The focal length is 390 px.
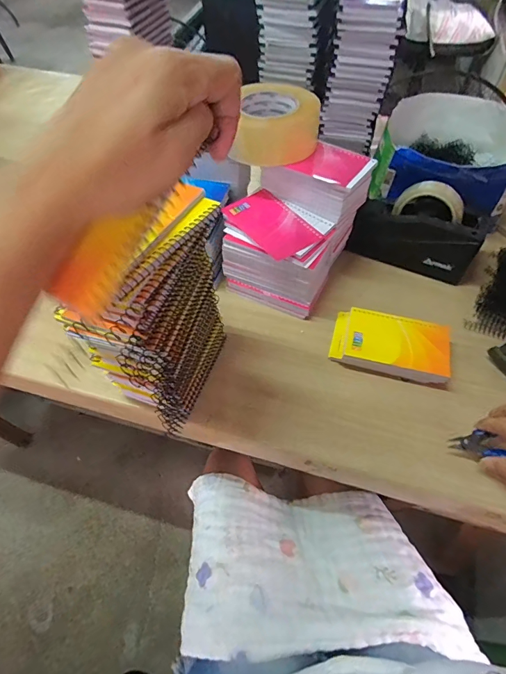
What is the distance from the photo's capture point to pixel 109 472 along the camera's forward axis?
135.3 centimetres

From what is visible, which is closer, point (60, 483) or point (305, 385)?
point (305, 385)

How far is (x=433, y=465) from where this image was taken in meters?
0.443

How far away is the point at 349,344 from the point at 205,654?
42.3 cm

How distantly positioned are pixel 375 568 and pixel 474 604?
854mm

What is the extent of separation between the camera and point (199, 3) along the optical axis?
2101 millimetres

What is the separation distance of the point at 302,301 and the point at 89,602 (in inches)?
46.21

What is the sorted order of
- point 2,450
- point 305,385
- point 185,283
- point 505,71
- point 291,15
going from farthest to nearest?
1. point 505,71
2. point 2,450
3. point 291,15
4. point 305,385
5. point 185,283

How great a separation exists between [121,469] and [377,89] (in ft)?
4.292

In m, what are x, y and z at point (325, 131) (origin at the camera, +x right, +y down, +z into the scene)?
(0.129, -0.364, 0.686)

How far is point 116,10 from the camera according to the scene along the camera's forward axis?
0.650 m

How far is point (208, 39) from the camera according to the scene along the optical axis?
2.208 metres

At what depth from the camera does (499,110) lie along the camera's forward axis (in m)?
0.669

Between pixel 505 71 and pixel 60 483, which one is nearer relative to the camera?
pixel 60 483

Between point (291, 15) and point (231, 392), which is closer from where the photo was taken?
point (231, 392)

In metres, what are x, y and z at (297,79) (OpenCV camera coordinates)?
(0.074, -0.426, 0.640)

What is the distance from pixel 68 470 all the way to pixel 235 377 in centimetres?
114.7

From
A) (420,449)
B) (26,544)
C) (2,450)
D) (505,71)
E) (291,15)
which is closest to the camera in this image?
(420,449)

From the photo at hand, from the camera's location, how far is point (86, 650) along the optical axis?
1098 millimetres

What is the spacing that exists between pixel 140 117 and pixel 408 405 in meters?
0.447

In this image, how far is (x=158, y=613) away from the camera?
1141 mm

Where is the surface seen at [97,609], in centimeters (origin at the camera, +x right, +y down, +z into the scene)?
(-45.9, 80.5, 114.3)

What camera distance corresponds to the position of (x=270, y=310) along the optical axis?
0.587m
